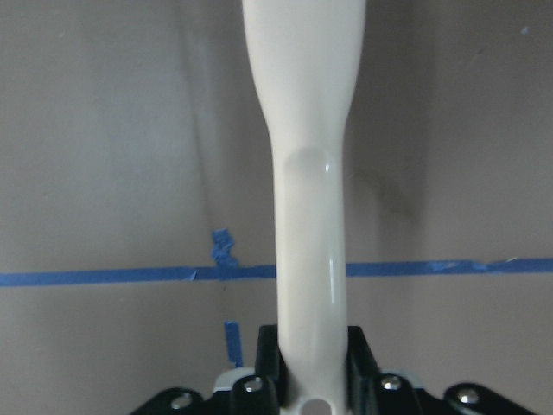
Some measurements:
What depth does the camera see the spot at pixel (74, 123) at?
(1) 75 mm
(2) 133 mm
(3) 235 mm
3
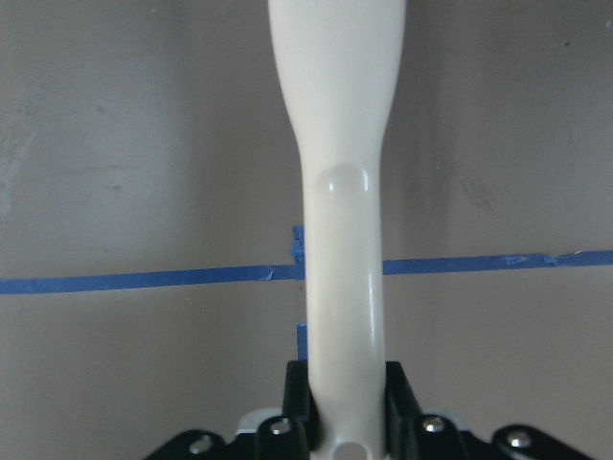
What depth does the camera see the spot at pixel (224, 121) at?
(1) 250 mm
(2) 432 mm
1
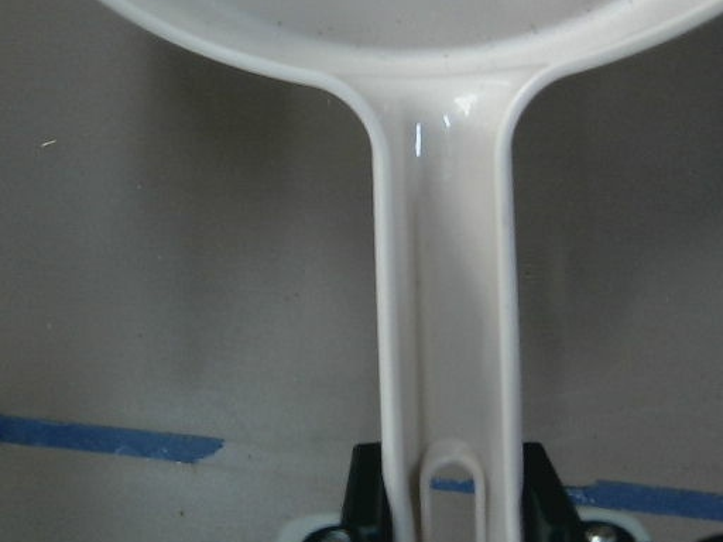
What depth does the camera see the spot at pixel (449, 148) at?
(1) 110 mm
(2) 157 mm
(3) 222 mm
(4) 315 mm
2
